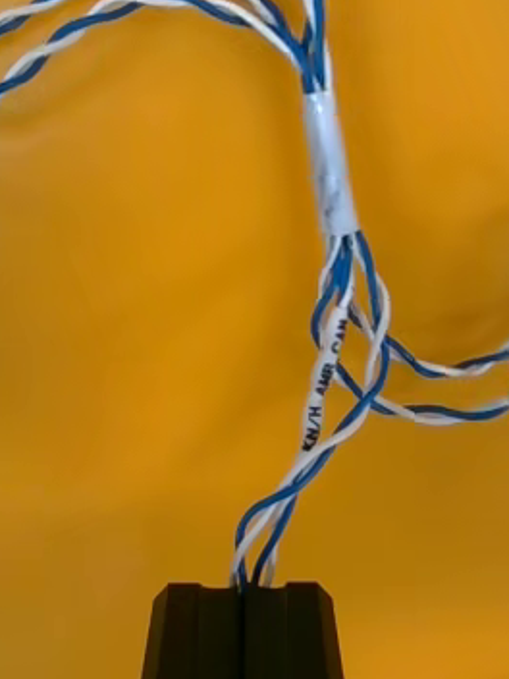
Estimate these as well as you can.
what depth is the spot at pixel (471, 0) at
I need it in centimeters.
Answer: Estimated at 10 centimeters.
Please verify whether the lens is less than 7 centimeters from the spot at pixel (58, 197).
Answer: No
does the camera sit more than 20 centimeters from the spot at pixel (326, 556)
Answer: No
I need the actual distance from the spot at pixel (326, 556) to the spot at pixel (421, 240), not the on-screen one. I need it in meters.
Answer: Roughly 0.06 meters.
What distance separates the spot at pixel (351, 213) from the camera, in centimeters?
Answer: It's about 11 centimeters away.
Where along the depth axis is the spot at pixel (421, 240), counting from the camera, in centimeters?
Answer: Estimated at 11 centimeters.
